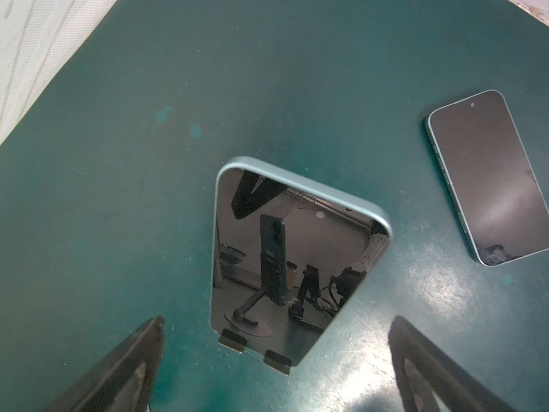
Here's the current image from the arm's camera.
Along the approach axis only, how far from the fingertips to the phone @ (503, 216) (cm)? Format: JSON
=> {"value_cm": 12.7}
The phone @ (503, 216) sits on which side of the fingers, left or right? Format: JSON
=> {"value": "right"}
